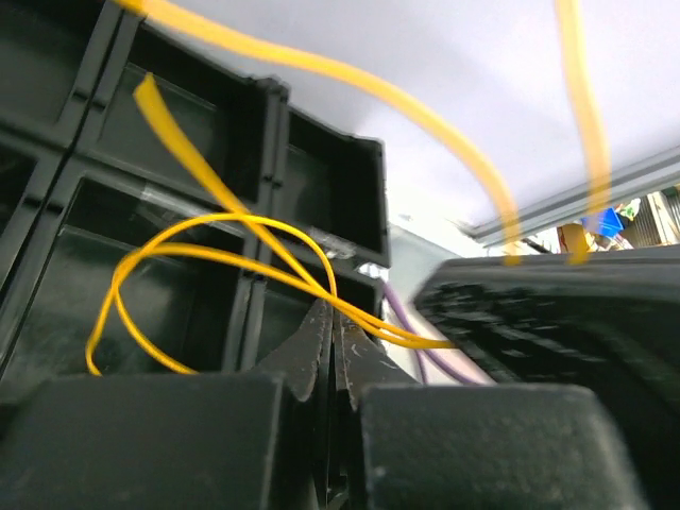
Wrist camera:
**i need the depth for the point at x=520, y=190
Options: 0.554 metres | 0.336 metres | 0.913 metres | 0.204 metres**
0.554 metres

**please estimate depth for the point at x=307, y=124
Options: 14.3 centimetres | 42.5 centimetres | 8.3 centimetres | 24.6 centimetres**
42.5 centimetres

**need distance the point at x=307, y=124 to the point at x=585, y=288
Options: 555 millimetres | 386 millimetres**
386 millimetres

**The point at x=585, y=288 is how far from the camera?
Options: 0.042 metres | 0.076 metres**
0.076 metres

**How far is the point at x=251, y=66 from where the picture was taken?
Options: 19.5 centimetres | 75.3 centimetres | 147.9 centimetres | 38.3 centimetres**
38.3 centimetres

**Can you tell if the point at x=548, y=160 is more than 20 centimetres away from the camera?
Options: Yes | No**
Yes

